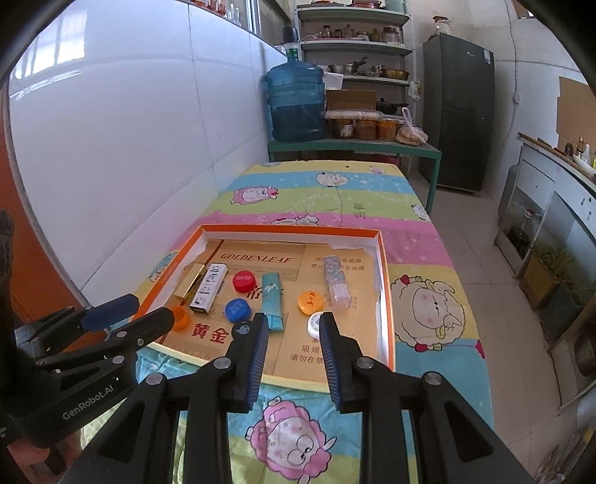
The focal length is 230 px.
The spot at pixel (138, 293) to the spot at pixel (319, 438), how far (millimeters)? Somewhere around 336 mm.
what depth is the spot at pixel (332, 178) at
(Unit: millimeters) That's 586 mm.
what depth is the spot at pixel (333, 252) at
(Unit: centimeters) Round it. 34 cm.
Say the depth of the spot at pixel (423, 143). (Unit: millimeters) Maybe 900 mm.
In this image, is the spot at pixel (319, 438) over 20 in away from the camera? no
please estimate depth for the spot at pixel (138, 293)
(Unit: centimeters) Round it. Close to 31 cm.
